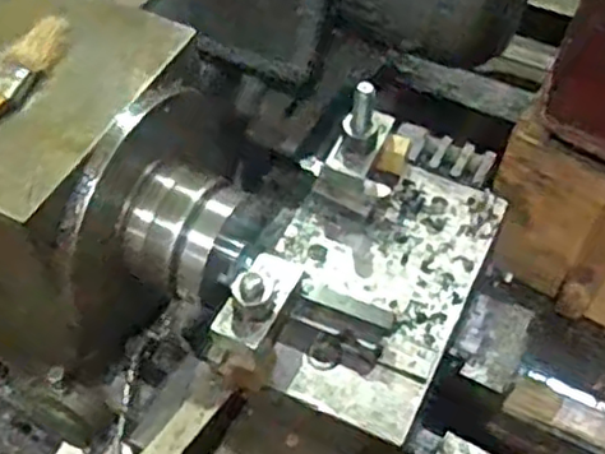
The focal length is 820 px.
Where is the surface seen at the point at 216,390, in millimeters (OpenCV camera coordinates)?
(-48, 91, 452)

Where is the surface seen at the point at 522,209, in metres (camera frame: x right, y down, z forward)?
(0.174, -0.014, 0.661)

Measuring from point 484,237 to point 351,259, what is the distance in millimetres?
81

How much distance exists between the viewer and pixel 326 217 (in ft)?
1.645

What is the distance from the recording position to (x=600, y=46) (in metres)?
0.520

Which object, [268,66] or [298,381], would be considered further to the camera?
[268,66]

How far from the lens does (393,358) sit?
44.0 cm

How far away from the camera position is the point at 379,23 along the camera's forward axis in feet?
2.171

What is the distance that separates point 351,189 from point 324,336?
0.097 metres

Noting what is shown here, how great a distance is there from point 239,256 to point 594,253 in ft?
1.059

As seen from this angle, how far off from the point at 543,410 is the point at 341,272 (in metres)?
0.159

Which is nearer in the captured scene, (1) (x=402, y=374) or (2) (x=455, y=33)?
(1) (x=402, y=374)

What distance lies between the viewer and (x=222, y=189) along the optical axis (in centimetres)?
44.5

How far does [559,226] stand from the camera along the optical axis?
648 millimetres

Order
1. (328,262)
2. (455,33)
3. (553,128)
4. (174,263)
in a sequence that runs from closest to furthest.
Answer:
1. (174,263)
2. (328,262)
3. (553,128)
4. (455,33)

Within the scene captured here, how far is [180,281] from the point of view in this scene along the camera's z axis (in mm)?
436

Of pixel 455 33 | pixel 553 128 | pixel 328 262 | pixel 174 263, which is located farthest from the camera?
pixel 455 33

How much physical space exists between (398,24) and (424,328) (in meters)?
0.302

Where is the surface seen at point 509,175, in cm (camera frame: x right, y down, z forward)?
(15.9, -4.0, 64.1)

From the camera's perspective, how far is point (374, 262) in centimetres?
48.1

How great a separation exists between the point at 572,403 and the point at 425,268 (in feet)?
0.423

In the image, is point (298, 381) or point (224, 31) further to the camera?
point (224, 31)

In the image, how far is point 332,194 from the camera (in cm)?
50.1
